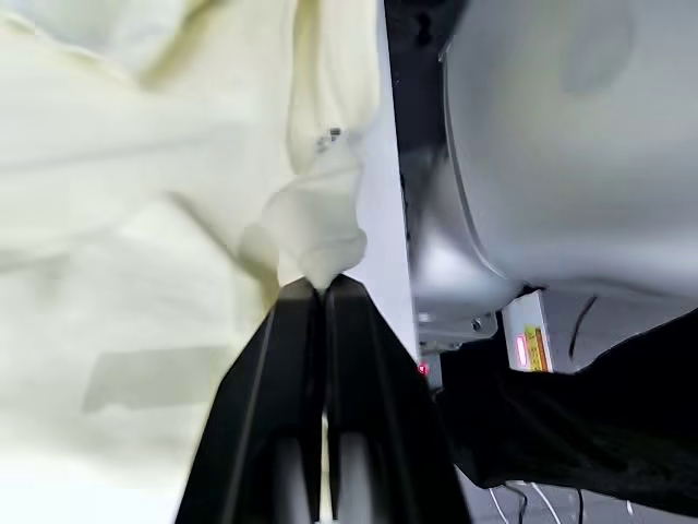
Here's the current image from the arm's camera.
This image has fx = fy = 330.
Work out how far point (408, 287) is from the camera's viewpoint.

0.154 m

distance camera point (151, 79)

0.129 m

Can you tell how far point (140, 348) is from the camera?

0.114 m

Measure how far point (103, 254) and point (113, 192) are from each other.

0.023 m

